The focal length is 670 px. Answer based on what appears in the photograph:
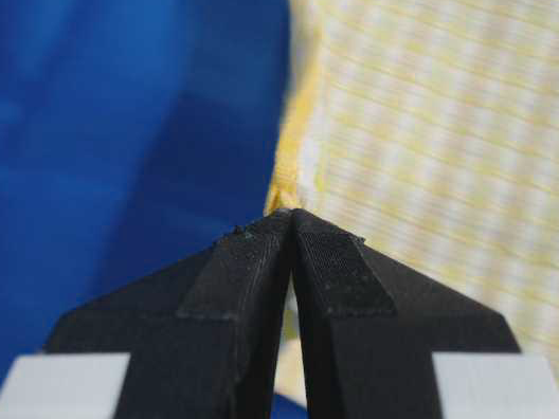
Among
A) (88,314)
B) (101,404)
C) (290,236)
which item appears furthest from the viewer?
(290,236)

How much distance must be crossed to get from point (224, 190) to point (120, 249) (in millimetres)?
41

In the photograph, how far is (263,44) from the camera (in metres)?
0.25

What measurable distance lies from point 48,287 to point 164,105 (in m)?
0.08

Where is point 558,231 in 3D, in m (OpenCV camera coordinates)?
(0.095, 0.007, 0.228)

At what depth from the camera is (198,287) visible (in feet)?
0.34

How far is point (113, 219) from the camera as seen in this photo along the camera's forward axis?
233 mm

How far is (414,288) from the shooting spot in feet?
0.34

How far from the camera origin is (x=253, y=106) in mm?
245

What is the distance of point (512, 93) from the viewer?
0.24 m

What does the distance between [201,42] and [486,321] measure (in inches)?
7.61

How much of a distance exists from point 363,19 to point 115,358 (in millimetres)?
207

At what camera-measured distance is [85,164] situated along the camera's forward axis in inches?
9.58

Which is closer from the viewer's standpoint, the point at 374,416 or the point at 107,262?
the point at 374,416

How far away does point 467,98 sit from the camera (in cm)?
24.4

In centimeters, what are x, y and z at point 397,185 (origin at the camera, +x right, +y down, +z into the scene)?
(4.1, -0.8, 23.5)

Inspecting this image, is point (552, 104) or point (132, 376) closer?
point (132, 376)
